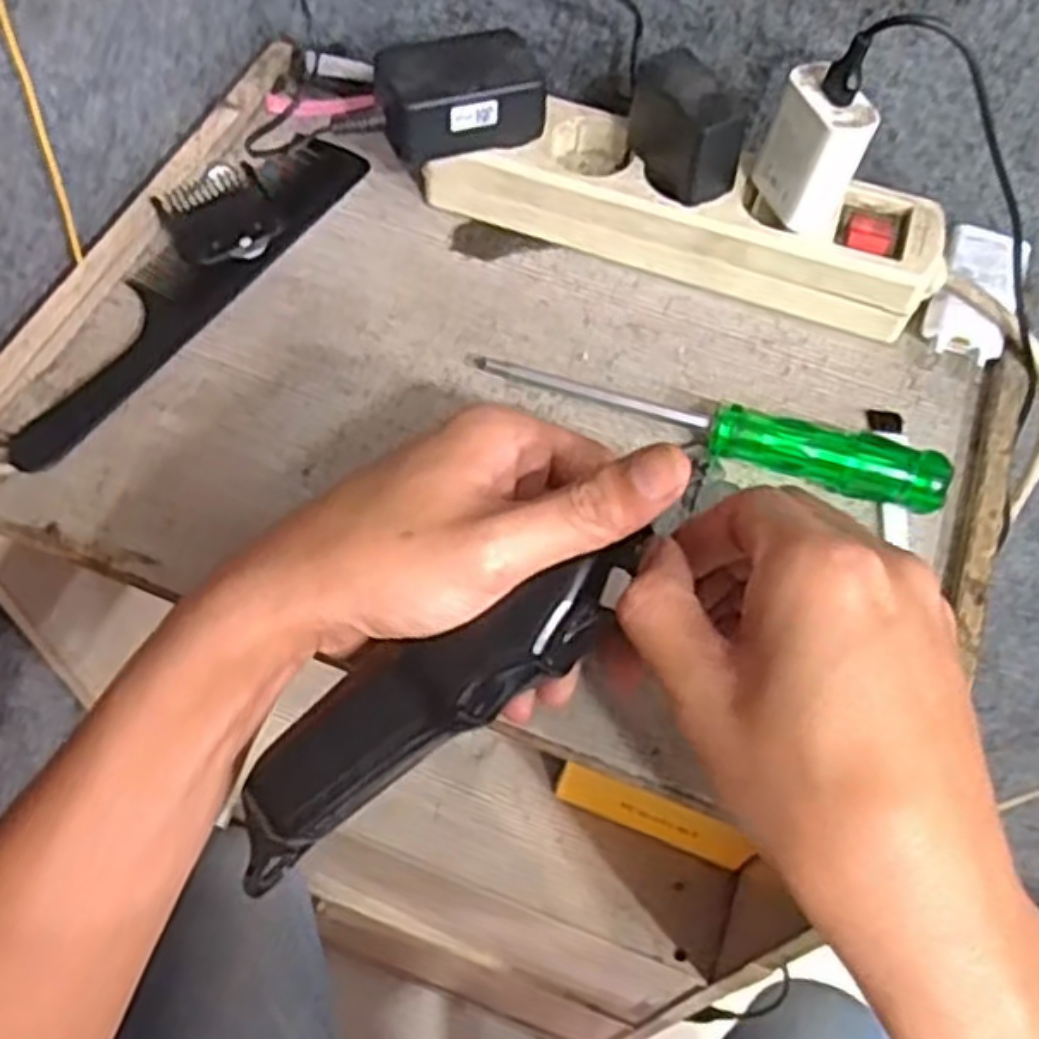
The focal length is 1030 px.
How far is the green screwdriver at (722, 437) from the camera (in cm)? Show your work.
Edges: (475, 365), (951, 484)
Real size across the view ≈ 20.1 cm
Apparent size = √((951 - 475)² + (484 - 365)²) = 491 px
Distance = focal length × real size / apparent size = 1030 × 20.1 / 491 = 42.2 cm
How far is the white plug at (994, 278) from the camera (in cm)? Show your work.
Edges: (994, 232), (956, 354)
Real size across the view ≈ 5.8 cm
Apparent size = √((994 - 956)² + (354 - 232)²) = 128 px
Distance = focal length × real size / apparent size = 1030 × 5.8 / 128 = 46.7 cm
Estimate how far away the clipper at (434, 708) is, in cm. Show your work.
Edges: (244, 826), (651, 527)
Real size across the view ≈ 16.8 cm
Apparent size = √((651 - 244)² + (826 - 527)²) = 505 px
Distance = focal length × real size / apparent size = 1030 × 16.8 / 505 = 34.3 cm
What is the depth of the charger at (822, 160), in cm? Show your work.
Edges: (829, 66), (769, 213)
Real size across the view ≈ 6.5 cm
Apparent size = √((829 - 769)² + (213 - 66)²) = 159 px
Distance = focal length × real size / apparent size = 1030 × 6.5 / 159 = 42.1 cm
